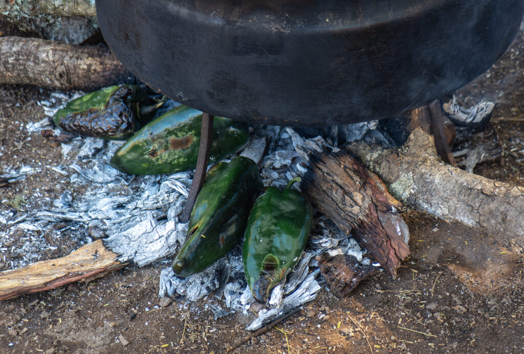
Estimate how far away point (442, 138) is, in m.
2.516
